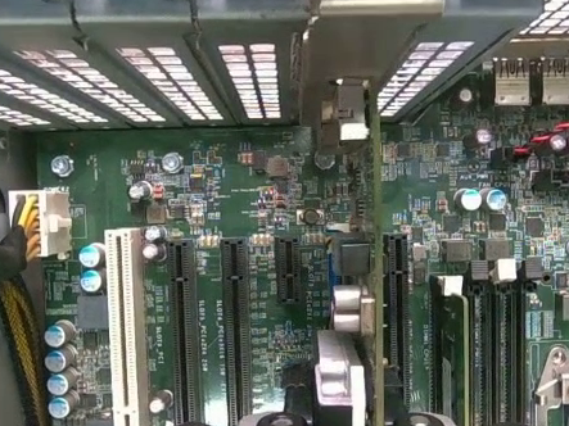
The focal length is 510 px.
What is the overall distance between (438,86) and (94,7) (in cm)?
9.2

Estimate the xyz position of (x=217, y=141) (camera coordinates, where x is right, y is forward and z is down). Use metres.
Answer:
(-0.026, 0.199, -0.027)

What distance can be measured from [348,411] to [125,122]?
5.03 inches

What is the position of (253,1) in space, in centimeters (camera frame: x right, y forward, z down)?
(-0.5, 9.0, -3.7)

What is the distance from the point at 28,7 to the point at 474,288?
0.162m

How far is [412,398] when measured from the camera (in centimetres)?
19.6

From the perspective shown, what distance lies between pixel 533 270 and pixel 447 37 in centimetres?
11.4

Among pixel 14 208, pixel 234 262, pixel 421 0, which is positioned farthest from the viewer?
pixel 234 262

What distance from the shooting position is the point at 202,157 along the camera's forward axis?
19.9 cm

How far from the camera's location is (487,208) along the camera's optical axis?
193mm

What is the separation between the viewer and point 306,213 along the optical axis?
7.77 inches

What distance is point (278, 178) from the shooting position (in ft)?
0.651

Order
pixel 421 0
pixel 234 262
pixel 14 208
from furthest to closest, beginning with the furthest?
pixel 234 262, pixel 14 208, pixel 421 0

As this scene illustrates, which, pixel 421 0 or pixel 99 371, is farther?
pixel 99 371

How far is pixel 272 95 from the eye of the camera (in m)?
0.149

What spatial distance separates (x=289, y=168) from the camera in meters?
0.198

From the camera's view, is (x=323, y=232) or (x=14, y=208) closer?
(x=14, y=208)

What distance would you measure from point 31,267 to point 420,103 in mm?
152

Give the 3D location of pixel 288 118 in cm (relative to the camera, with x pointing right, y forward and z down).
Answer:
(0.2, 18.6, -3.4)

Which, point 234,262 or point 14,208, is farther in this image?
point 234,262

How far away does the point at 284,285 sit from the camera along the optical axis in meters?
0.193

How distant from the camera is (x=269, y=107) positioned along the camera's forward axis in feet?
0.540

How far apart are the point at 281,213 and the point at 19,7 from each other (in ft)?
0.402
